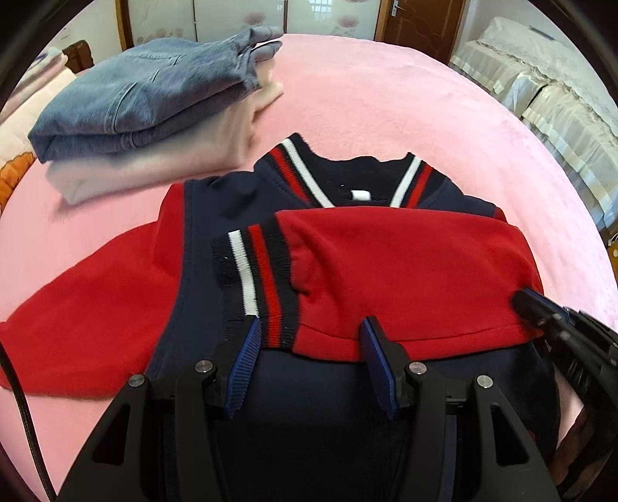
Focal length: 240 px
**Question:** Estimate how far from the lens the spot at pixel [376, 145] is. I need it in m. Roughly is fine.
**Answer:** about 0.22m

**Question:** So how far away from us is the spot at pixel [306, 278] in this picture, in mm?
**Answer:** about 127mm

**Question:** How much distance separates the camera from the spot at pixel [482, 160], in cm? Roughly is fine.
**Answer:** about 24cm

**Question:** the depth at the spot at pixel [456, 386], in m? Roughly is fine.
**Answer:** about 0.07m

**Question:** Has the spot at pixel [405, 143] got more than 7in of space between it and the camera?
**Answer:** yes

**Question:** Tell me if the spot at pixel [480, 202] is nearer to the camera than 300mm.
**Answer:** yes

